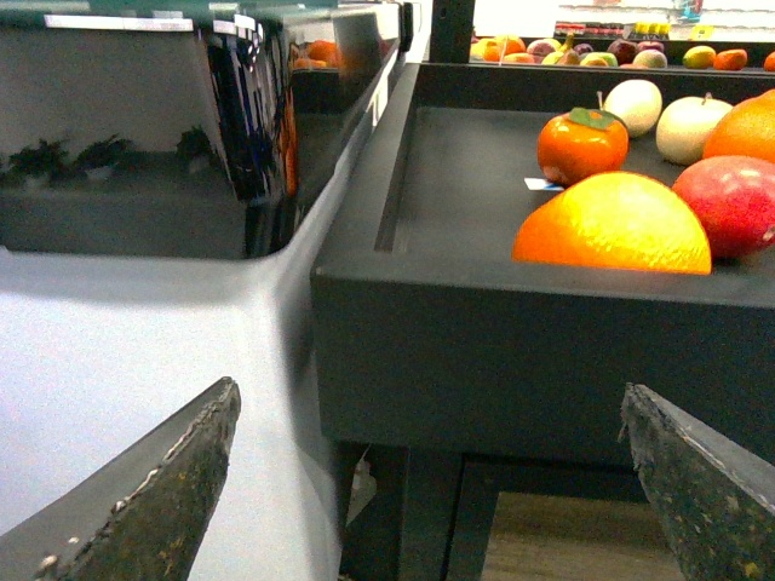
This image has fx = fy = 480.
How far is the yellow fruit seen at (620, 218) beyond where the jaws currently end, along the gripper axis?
114 millimeters
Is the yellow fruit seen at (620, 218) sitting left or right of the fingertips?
right
